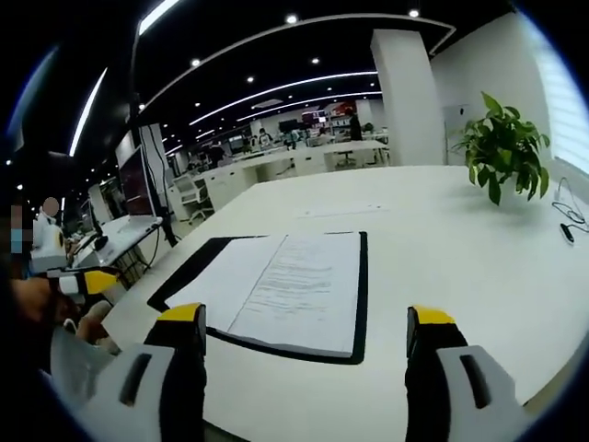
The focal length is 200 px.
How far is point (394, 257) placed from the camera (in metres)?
0.347

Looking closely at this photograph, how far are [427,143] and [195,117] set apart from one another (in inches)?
229.63

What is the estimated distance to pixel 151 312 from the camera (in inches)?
12.19

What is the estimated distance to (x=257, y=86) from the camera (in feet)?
13.347

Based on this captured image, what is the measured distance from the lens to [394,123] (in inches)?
88.41

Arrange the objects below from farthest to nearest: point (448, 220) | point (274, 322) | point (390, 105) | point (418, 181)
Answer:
point (390, 105)
point (418, 181)
point (448, 220)
point (274, 322)

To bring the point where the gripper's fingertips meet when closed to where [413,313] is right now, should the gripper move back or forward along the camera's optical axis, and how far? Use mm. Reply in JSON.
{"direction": "back", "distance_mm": 41}

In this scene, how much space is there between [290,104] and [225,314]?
6.340 m

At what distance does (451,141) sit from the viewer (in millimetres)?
2355

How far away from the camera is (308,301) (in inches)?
11.25

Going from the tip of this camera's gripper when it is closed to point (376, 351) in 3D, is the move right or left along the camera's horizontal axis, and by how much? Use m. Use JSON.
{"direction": "right", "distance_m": 0.090}

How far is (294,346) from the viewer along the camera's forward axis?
0.218m

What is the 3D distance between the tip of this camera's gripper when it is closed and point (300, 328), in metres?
0.142

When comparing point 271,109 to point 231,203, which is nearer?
point 231,203

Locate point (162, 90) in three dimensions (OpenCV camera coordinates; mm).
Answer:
(-2545, -2467, 2179)

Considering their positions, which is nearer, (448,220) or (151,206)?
(448,220)

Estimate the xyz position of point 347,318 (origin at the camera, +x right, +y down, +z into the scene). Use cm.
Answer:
(6.2, 12.7, 24.2)

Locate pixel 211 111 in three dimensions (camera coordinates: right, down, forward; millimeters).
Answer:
(-2624, -3297, 4464)

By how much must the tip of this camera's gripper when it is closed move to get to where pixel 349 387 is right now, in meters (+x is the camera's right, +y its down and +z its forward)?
(0.049, 0.121, 0.034)

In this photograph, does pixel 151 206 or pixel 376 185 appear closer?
pixel 151 206

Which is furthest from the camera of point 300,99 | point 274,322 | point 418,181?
point 300,99

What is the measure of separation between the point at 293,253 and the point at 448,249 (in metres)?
0.338

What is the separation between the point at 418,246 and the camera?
1.166 ft

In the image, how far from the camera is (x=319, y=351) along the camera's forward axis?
20.7 centimetres

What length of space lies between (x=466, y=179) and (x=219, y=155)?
504.6cm

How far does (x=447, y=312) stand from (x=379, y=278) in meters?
0.136

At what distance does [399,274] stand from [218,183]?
2.843 meters
